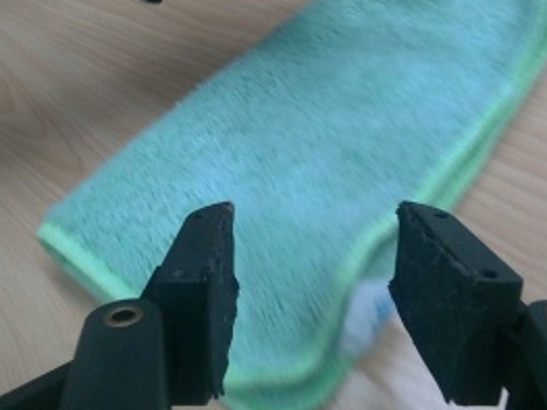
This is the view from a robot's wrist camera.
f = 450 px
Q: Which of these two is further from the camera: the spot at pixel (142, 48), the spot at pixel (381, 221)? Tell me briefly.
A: That's the spot at pixel (142, 48).
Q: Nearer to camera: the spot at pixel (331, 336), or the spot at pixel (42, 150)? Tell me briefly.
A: The spot at pixel (331, 336) is closer to the camera.
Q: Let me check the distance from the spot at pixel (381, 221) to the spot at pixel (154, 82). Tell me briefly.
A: Approximately 15.7 centimetres.
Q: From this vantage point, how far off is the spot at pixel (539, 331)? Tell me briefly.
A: 6.2 centimetres.
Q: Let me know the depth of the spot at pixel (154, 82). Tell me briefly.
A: It's 25.4 centimetres away.
